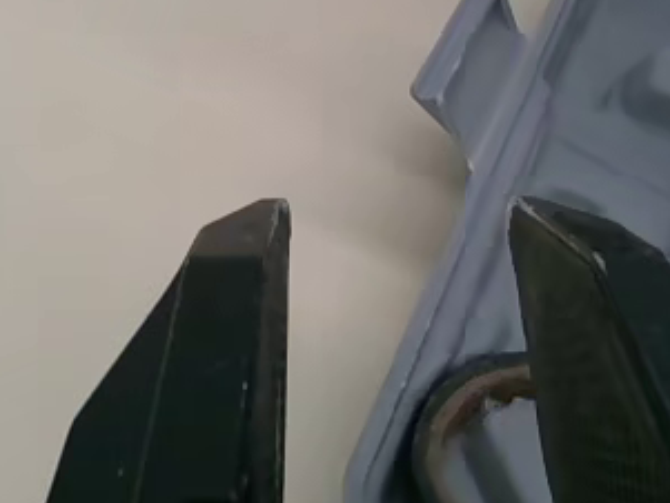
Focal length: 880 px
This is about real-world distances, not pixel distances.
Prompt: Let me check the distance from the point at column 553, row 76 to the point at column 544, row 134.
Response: Estimated: 19 mm.

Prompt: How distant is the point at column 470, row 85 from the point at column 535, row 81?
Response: It comes to 23 mm.

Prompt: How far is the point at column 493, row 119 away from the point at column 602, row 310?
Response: That's roughly 112 mm.

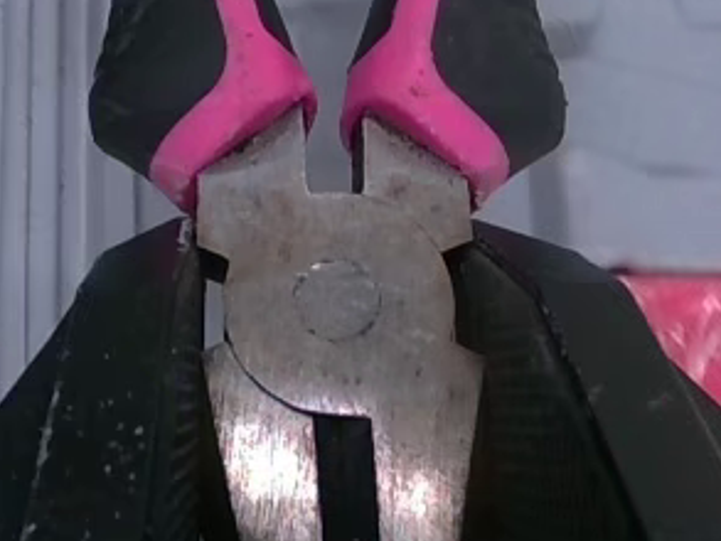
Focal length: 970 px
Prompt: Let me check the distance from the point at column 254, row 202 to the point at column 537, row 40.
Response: Estimated: 33 mm.

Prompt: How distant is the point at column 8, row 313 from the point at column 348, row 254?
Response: It comes to 67 mm.

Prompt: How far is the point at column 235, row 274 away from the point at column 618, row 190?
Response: That's roughly 83 mm.

